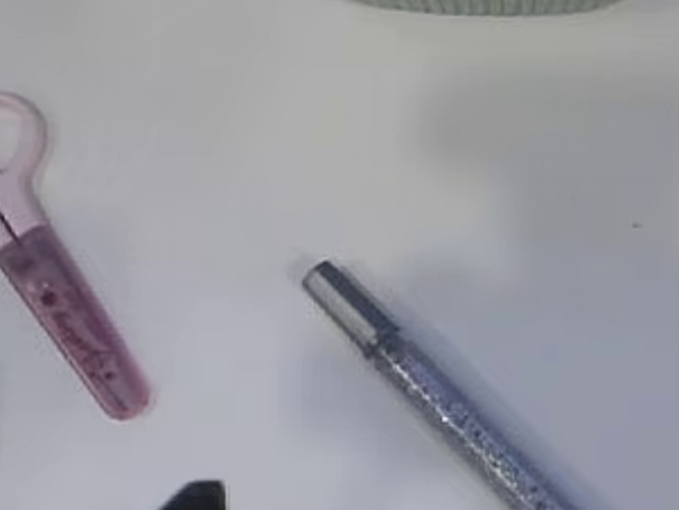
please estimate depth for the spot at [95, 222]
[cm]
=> That's 37.5 cm.
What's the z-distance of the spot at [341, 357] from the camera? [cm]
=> 34.8 cm from the camera.
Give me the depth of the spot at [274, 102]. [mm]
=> The spot at [274, 102] sits about 378 mm away.
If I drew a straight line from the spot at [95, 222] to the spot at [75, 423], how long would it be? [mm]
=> Somewhere around 65 mm.
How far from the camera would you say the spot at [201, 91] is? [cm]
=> Roughly 38.4 cm.
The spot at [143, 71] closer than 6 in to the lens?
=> no
